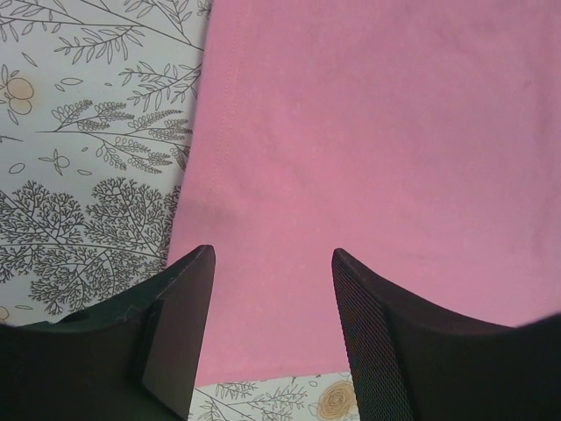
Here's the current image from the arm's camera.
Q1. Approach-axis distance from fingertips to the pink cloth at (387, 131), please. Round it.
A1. 5 inches

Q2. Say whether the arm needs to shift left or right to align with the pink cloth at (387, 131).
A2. right

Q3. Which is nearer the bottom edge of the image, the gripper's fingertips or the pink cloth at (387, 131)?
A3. the gripper's fingertips

